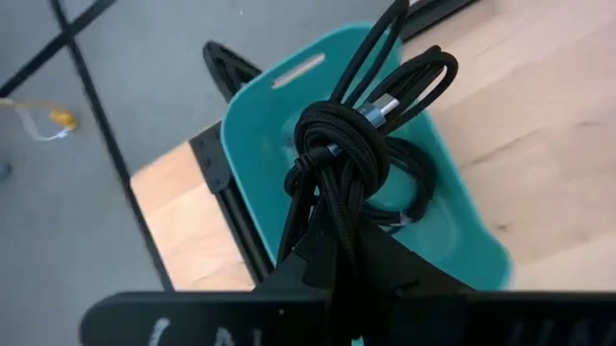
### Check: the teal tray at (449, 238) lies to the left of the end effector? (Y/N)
N

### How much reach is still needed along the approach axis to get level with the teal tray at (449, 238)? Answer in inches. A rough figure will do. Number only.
5

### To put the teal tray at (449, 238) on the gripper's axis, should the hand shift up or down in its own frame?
down

